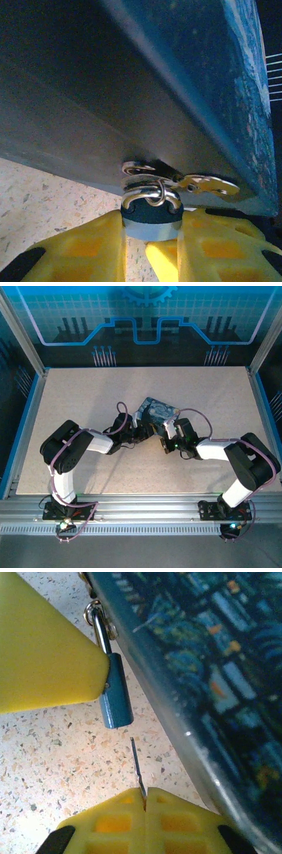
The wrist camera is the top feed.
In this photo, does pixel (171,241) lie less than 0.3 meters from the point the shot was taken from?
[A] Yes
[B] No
[A] Yes
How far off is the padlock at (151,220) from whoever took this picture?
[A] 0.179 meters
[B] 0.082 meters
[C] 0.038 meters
[B] 0.082 meters
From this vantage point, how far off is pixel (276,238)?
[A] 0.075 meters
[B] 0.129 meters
[B] 0.129 meters
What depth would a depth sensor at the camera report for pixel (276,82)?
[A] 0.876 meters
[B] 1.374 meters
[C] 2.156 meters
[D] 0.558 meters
[D] 0.558 meters
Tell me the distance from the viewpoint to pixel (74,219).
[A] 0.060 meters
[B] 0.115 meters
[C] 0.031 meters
[B] 0.115 meters
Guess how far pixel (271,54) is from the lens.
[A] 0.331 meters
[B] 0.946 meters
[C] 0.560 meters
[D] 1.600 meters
[C] 0.560 meters
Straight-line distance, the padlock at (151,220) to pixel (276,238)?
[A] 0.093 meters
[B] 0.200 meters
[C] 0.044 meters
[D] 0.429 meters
[A] 0.093 meters
